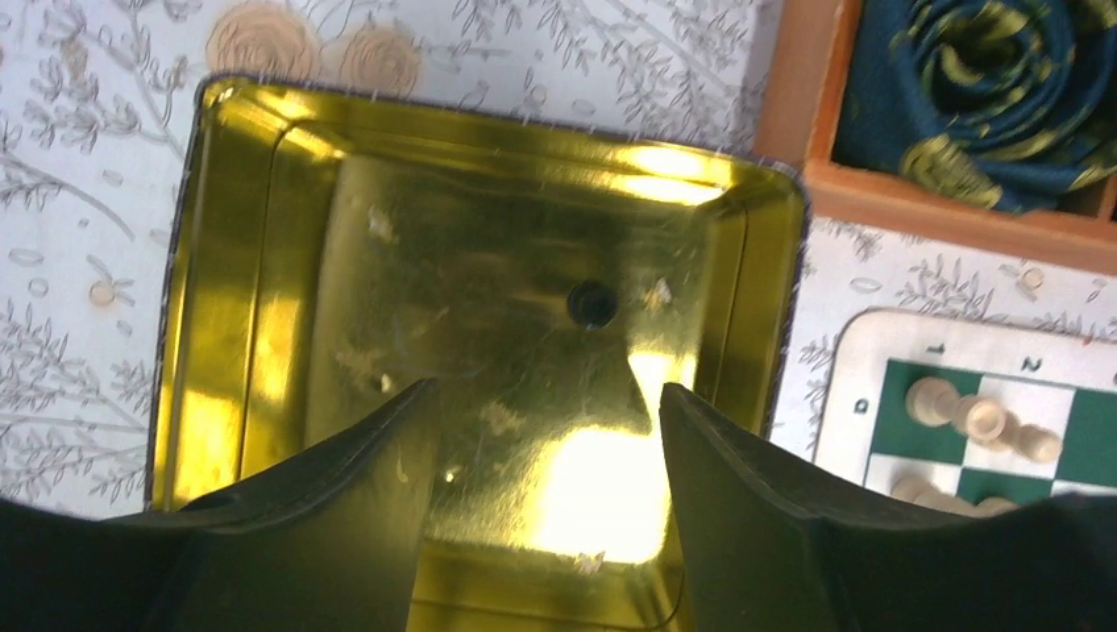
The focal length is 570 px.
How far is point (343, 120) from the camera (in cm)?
17.6
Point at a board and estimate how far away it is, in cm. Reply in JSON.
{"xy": [1041, 371], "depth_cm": 21.2}
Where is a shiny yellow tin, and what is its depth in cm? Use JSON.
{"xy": [532, 262], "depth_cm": 20.2}
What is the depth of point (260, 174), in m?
0.186
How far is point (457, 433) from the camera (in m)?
0.208
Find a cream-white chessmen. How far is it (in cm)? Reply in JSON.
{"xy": [941, 407], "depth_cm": 19.9}
